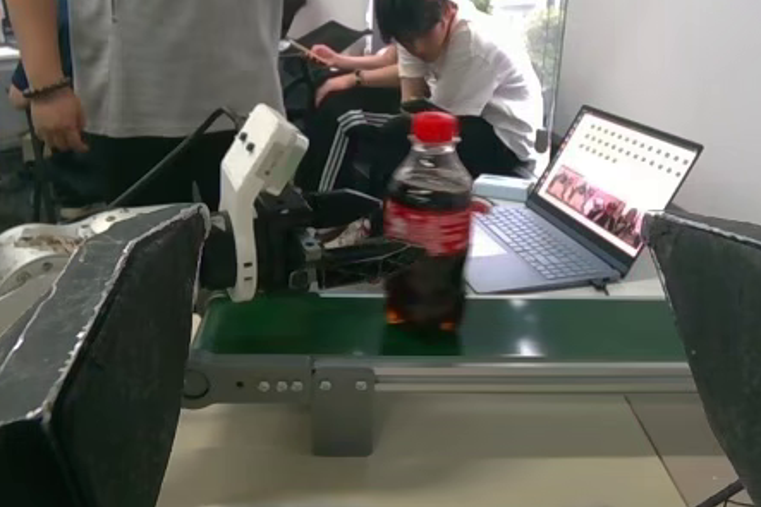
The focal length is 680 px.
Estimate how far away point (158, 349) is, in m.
0.08
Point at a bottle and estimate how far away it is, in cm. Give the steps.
Pixel: (426, 212)
Edges: (428, 112), (428, 329)
Size in pixels = 329 - 112 = 217 px
True size ~ 14.7 cm
Distance from the camera = focal length * true size / size in pixels = 680 * 14.7 / 217 = 46.1 cm
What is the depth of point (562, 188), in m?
1.20
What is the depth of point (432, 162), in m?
0.45
